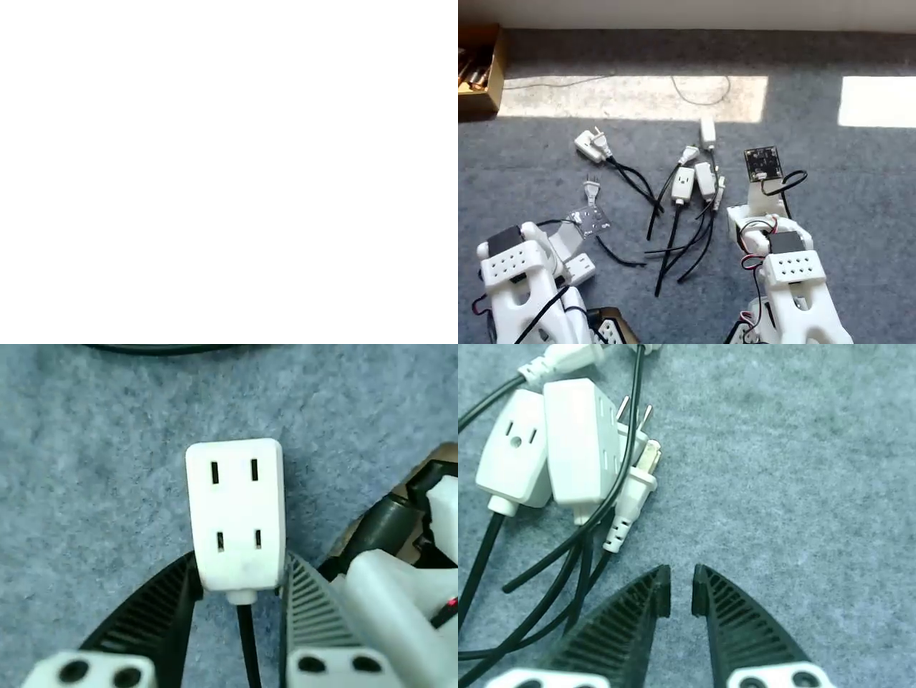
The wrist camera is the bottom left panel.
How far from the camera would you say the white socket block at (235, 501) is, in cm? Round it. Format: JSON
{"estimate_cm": 11}

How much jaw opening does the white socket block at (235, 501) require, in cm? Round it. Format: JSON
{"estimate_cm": 3}

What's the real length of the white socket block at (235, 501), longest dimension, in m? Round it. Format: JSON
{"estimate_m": 0.06}

